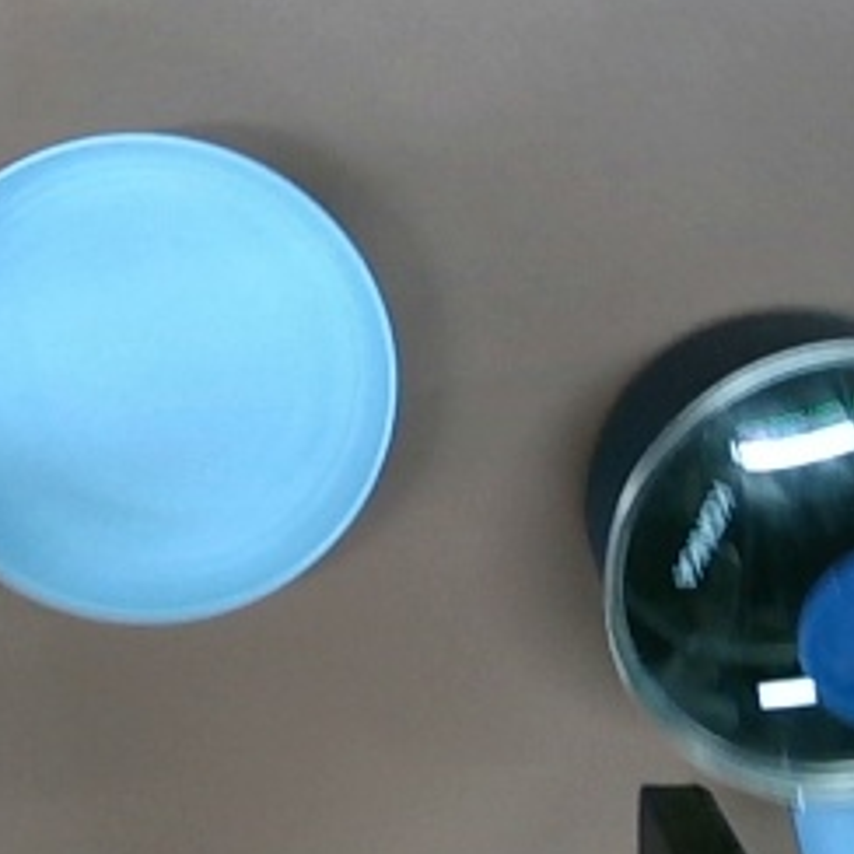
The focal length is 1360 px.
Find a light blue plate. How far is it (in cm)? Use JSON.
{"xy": [138, 341], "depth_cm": 54.6}
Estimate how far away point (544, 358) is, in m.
0.546
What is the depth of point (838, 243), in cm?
53.1
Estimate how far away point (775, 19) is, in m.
0.512
